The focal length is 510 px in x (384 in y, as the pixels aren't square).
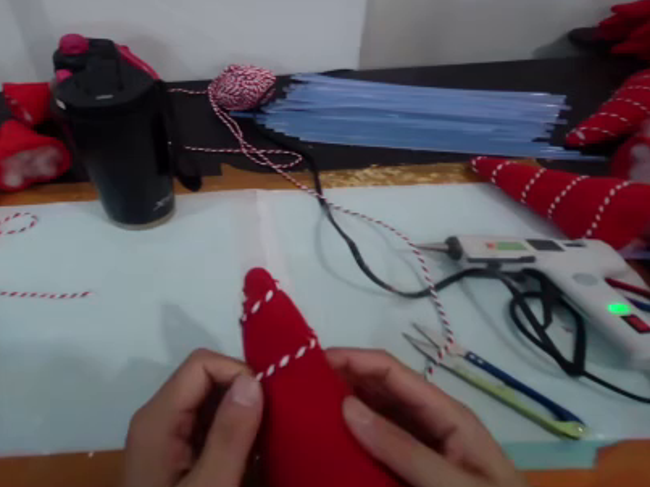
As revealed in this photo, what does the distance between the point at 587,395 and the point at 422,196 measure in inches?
8.32

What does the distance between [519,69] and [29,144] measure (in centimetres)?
88.4

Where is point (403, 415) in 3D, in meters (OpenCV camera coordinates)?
(0.033, 0.106, 0.322)

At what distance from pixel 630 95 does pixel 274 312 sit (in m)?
0.540

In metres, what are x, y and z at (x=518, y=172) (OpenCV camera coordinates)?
(0.171, -0.089, 0.513)

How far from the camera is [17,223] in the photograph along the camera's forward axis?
0.452m

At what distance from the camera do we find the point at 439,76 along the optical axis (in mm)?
945

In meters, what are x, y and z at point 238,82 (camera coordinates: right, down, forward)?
(-0.096, -0.247, 0.572)

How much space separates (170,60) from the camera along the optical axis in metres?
0.632

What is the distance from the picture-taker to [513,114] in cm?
62.9

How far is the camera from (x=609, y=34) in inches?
31.36

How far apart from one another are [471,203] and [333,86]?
0.912 ft

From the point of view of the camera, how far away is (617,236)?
18.45 inches

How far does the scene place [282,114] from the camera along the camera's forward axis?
603 millimetres

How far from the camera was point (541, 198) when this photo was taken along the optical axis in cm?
50.7

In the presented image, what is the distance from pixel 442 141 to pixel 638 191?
0.189 meters

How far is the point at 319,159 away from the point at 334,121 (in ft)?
0.285

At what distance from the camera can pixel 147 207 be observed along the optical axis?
44.7cm
